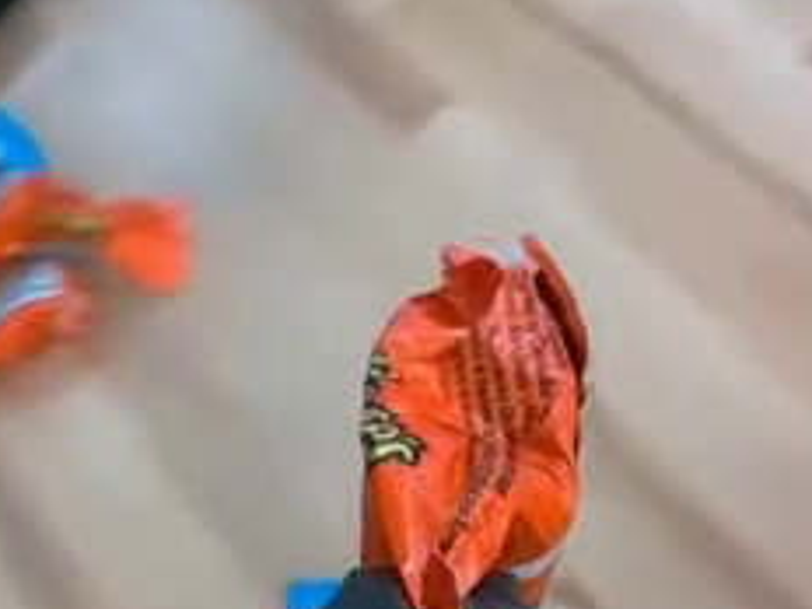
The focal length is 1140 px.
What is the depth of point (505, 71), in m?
0.420
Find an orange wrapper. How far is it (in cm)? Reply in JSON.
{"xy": [446, 565], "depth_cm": 10.2}
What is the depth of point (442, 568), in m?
0.102
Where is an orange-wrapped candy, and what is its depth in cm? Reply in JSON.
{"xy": [474, 432], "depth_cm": 11.2}
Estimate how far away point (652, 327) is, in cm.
37.1
